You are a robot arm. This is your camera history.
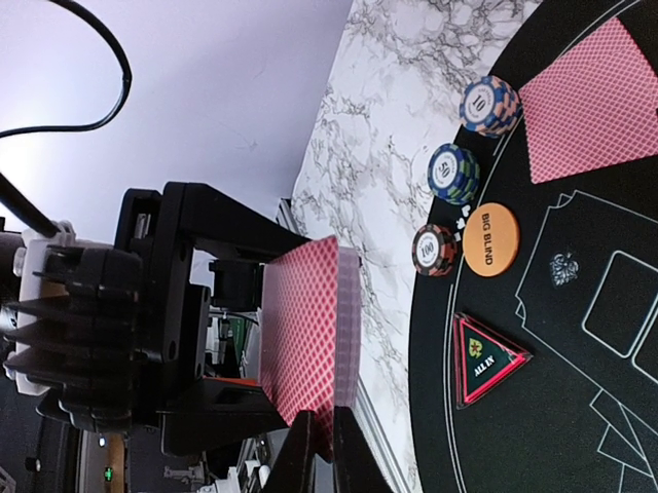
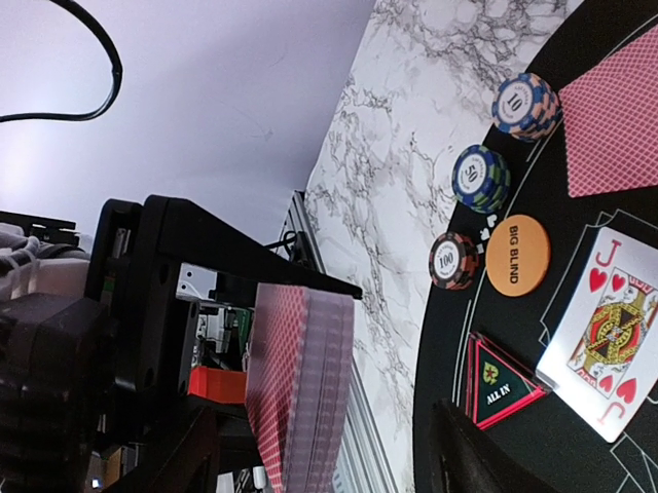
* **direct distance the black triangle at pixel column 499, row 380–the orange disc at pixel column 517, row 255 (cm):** 7.5
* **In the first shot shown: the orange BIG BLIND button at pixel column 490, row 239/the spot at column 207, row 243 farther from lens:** orange BIG BLIND button at pixel column 490, row 239
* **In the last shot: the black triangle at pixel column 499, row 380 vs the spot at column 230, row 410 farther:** black triangle at pixel column 499, row 380
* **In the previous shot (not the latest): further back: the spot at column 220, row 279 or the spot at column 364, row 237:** spot at column 220, row 279
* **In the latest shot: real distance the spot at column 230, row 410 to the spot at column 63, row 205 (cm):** 72.7
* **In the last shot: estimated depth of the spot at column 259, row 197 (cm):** 71.3
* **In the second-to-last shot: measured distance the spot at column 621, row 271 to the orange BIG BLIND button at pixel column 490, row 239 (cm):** 9.3
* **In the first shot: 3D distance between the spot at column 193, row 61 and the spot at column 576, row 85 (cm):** 54.6
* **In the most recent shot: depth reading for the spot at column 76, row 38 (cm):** 41.7
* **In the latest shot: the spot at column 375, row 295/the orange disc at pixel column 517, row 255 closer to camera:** orange disc at pixel column 517, row 255
